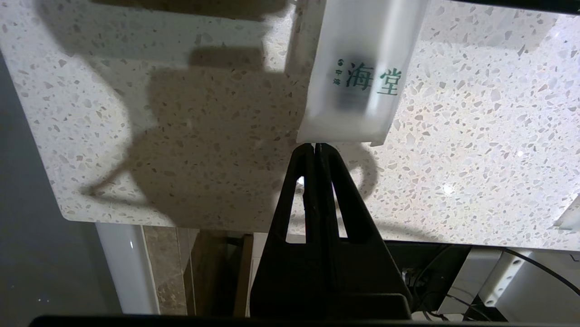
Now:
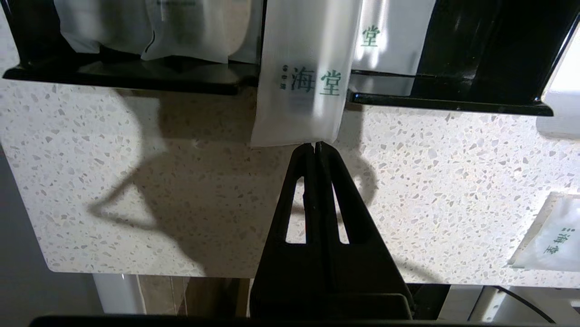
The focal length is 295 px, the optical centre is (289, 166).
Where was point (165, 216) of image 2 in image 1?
[192, 161]
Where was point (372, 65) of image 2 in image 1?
out of view
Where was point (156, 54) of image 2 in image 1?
out of view
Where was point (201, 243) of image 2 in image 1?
[230, 193]
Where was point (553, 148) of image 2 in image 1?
out of view
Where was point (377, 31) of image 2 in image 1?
out of view
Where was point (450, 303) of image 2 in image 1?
[465, 272]
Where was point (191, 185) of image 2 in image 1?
[223, 125]
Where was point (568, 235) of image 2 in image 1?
out of view
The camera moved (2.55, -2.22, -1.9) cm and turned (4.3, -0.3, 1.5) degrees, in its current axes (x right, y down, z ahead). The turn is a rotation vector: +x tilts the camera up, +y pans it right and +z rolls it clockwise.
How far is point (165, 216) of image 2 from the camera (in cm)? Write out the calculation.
Same point in image 1: (192, 161)
Lens distortion: small
Without the rotation = (192, 161) rotated by (-4.3, 0.3, -1.5) degrees = (194, 186)
Parallax in y = 186 − 216 = -30 px
Pixels from centre = 186 − 166 = 20 px
Depth = (focal length × move down − pixels from centre × move ahead) / parallax = (295 × (-2.22) − 20 × (-1.9)) / (-30) = (-654.9 − (-38)) / (-30) = -616.9 / (-30) = 20.6 cm
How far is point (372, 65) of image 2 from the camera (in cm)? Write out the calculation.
Same point in image 1: out of view, so can't triangulate
Estimated depth ≈ 14.3 cm
